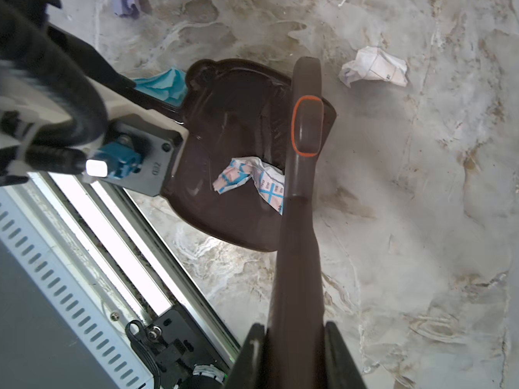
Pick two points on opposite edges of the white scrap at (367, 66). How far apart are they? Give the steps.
True span ~ 7.0 cm
Endpoints: (341, 67), (406, 66)
Span in the image = sqrt((406 - 341)**2 + (67 - 66)**2) = 65 px
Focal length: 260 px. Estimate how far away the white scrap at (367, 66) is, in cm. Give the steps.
Distance = focal length * true span / span in the image = 260 * 7.0 / 65 = 28.0 cm
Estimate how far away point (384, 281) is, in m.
0.30
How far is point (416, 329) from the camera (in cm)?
30.7
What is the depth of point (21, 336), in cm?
30.0
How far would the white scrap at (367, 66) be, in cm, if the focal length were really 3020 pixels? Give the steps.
Distance = focal length * true span / span in the image = 3020 * 7.0 / 65 = 325.2 cm
